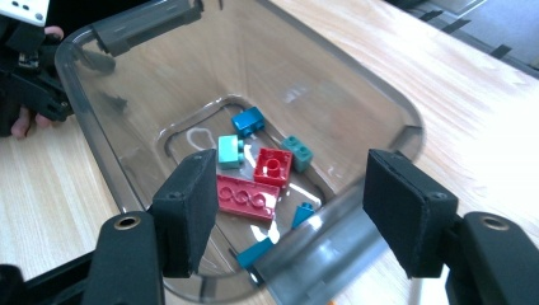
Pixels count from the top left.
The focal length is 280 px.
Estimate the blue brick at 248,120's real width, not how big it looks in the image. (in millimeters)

Roughly 32 mm

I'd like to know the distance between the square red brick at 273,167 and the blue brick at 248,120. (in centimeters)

Roughly 6.3 cm

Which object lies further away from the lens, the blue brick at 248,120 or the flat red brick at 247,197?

The blue brick

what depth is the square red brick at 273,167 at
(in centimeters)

Roughly 26.8 cm

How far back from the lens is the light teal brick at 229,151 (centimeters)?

Roughly 27.6 cm

